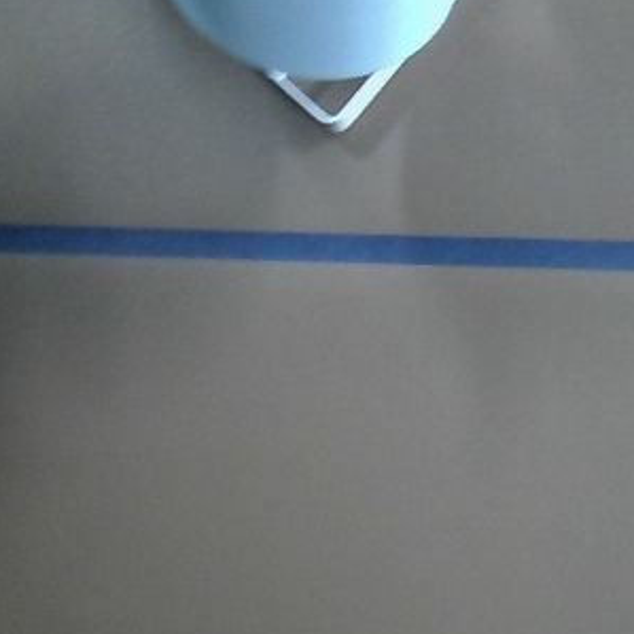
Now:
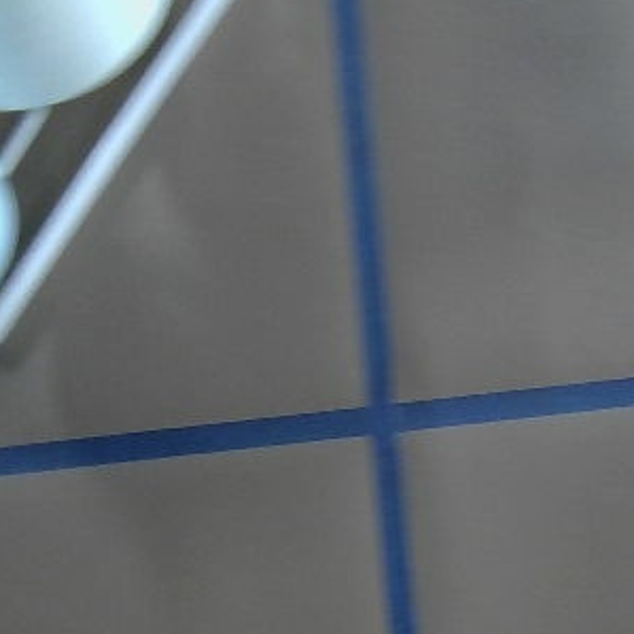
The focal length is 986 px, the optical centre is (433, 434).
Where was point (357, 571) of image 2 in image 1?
out of view
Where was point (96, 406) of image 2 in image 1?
[441, 204]
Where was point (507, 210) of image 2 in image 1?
out of view
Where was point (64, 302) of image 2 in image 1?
[425, 93]
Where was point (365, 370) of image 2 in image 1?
out of view
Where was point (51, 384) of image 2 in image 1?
[400, 176]
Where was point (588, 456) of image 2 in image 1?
out of view
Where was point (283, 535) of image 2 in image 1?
[610, 363]
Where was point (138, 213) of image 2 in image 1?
[514, 11]
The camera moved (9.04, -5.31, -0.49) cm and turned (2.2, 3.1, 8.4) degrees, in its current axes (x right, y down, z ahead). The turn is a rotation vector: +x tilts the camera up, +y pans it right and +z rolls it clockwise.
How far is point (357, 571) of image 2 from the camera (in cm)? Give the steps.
In image 1: out of view, so can't triangulate
Depth by eye ≈ 34.1 cm
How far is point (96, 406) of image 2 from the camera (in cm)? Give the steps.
In image 1: (441, 204)
Lens distortion: small
Corrected for the turn = (441, 204) rotated by (-2.2, -3.1, -8.4) degrees = (357, 248)
Shift in x = 357 - 96 = 261 px
Pixels from centre = 357 - 433 = -76 px
Depth = (focal length * move right - pixels from centre * move ahead) / shift = (986 * 9.04 - (-76) * (-0.49)) / 261 = (8913.44 - 37.24) / 261 = 8876.2 / 261 = 34.0 cm
